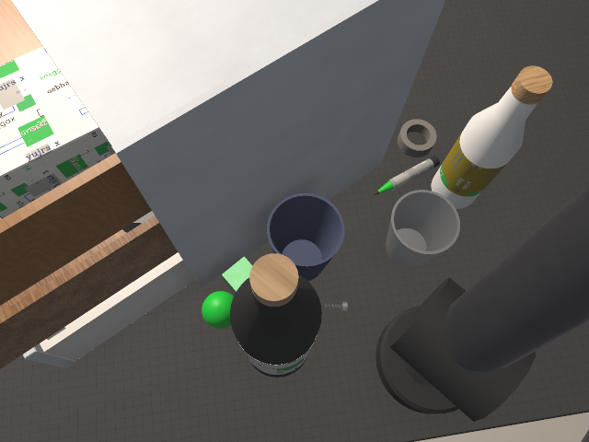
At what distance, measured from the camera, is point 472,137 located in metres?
0.530

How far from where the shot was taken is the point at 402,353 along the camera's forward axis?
462 mm

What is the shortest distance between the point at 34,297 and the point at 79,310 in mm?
70

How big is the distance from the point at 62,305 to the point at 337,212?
0.907 ft

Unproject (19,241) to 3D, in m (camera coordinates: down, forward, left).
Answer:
(0.013, 0.326, 0.178)

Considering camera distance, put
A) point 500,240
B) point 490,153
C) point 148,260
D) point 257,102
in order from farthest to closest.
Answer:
point 500,240
point 490,153
point 148,260
point 257,102

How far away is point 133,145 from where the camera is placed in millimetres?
303

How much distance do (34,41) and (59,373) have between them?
0.356m

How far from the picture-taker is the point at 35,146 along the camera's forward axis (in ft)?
1.149

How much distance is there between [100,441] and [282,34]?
1.531 ft

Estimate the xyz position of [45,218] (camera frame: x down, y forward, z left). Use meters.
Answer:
(-0.001, 0.324, 0.160)

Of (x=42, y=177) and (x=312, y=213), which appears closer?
(x=42, y=177)

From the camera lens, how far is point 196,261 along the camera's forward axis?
1.730 feet

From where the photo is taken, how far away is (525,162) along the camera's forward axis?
68.4 cm

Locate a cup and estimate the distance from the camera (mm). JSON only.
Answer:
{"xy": [421, 227], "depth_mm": 628}

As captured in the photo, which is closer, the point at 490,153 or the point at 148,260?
the point at 148,260

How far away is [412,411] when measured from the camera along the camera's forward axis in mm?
565

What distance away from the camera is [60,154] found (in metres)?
0.357
